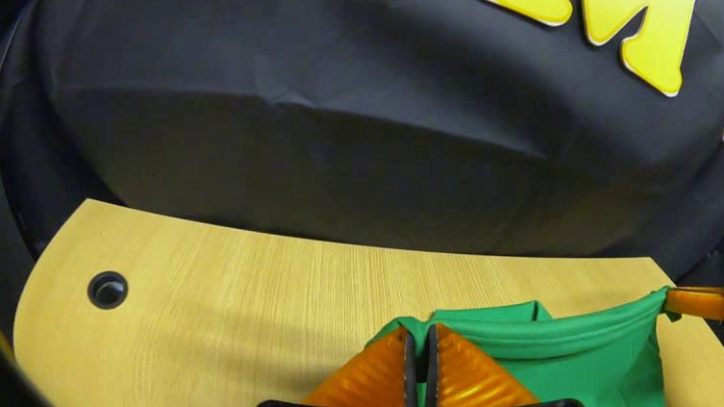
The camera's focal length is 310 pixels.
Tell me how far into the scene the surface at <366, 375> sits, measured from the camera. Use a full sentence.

The image puts the surface at <366, 375> at a depth of 3.7 inches.

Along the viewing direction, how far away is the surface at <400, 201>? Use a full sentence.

The camera is separated from the surface at <400, 201> by 13.2 inches.

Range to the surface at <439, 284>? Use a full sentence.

From the look of it, the surface at <439, 284> is 13.4 inches from the camera.

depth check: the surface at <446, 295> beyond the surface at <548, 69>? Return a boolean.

True

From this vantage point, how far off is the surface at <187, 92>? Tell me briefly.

The camera depth at the surface at <187, 92> is 9.8 inches.

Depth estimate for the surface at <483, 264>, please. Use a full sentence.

The range from the camera to the surface at <483, 264> is 15.1 inches.

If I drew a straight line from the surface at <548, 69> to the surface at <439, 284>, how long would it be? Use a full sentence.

The actual distance between the surface at <548, 69> and the surface at <439, 284> is close to 11.7 inches.

